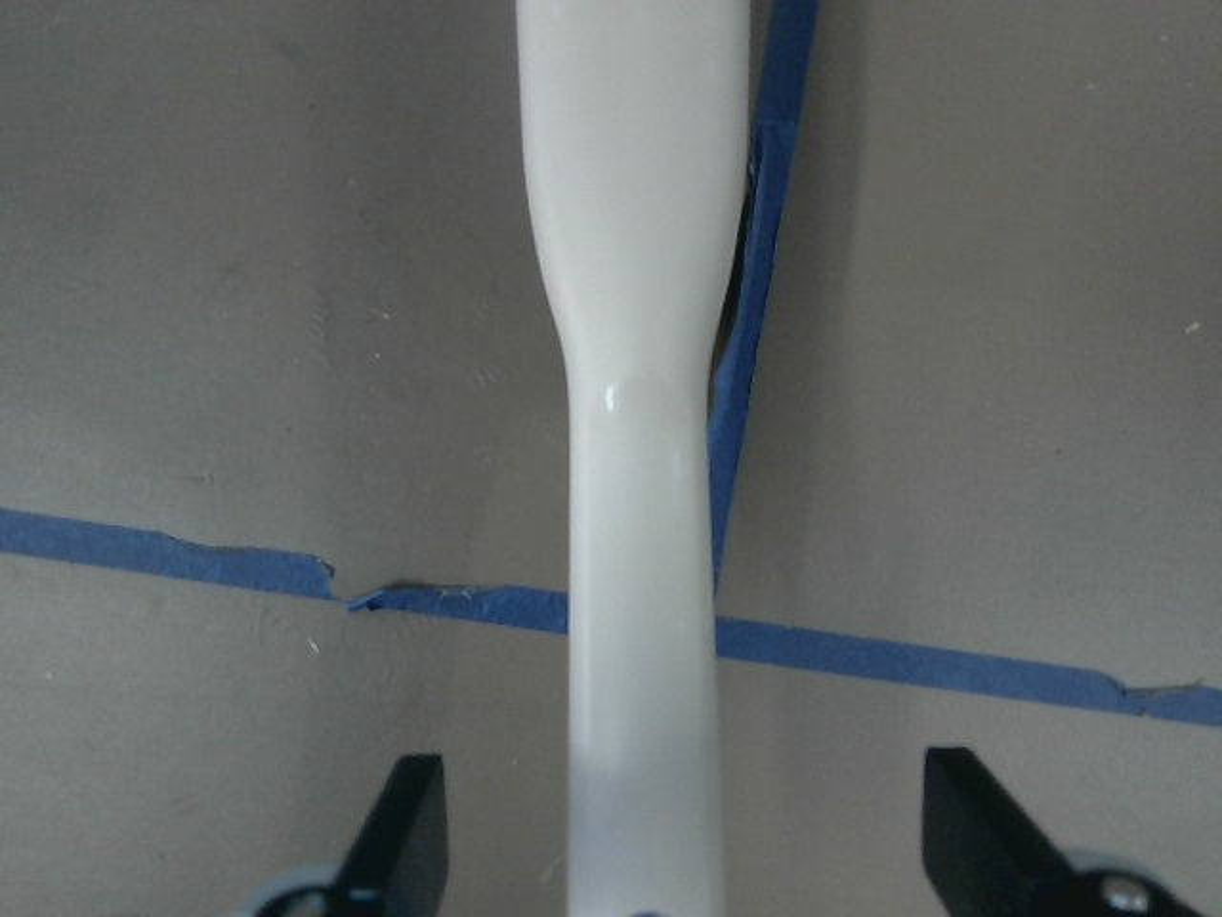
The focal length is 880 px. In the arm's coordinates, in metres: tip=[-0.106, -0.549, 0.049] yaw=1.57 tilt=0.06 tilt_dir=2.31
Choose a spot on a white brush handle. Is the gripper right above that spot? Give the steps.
White brush handle: pixel (634, 85)
Spot straight below the gripper: (682, 784)
Error right in the image ≈ -0.008 m
Error up in the image ≈ 0.119 m
Image right, in the arm's axes = (cos(yaw), sin(yaw)) = (cos(1.57), sin(1.57)) = (0.001, 1.000)
Image up, in the arm's axes = (-sin(yaw), cos(yaw)) = (-1.000, 0.001)
Move = error right × image right + error up × image up = -0.008 × (0.001, 1.000) + 0.119 × (-1.000, 0.001) = (-0.119, -0.008) m
New position = tip + move = (-0.106, -0.549) + (-0.119, -0.008) = (-0.225, -0.557) m
Distance to move = √((-0.119)² + (-0.008)²) = 0.119 m
Lined up (within 0.02 m)? 0.119 ≥ 0.02, so no
